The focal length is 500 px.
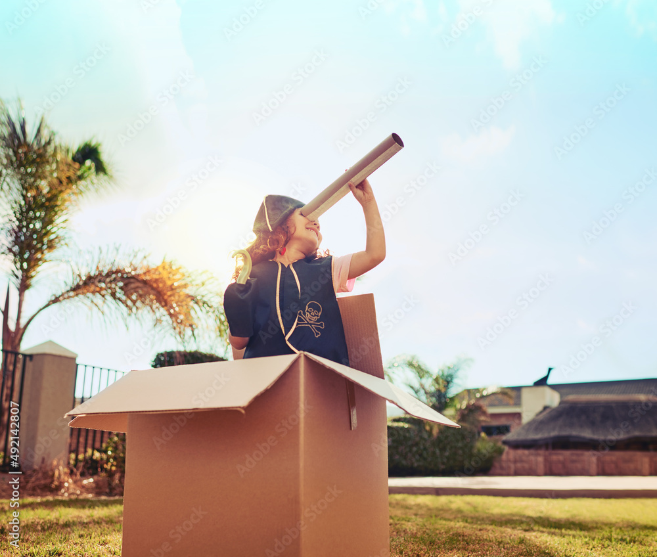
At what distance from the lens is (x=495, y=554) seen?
247 cm

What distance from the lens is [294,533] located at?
3.59 ft

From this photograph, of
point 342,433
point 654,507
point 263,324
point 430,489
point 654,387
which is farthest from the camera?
point 654,387

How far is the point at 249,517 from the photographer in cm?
115

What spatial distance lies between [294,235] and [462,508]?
4385 mm

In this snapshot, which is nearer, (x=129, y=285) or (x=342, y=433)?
(x=342, y=433)

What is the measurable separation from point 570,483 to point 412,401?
30.5 ft

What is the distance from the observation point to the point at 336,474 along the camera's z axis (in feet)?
4.13

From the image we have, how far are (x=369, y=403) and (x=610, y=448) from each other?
652 inches

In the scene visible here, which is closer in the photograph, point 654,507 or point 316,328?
point 316,328

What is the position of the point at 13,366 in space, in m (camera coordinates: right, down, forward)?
(-3.75, 1.04, 5.96)

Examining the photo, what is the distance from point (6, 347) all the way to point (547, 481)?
1001 centimetres

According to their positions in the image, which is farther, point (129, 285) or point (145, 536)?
point (129, 285)

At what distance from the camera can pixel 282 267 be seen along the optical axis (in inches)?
65.9

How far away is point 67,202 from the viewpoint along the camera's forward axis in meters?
6.45

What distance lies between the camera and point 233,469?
1.19m

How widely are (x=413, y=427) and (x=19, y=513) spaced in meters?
11.7

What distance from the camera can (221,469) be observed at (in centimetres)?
120

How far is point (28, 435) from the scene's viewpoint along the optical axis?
6.29 metres

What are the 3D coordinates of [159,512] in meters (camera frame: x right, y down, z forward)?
(-0.42, 0.58, 1.25)

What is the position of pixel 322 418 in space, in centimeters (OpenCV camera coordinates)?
(-1, 34, 122)

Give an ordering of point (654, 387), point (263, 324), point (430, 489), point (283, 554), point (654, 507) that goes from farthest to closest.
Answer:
1. point (654, 387)
2. point (430, 489)
3. point (654, 507)
4. point (263, 324)
5. point (283, 554)

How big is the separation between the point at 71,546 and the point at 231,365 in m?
1.84
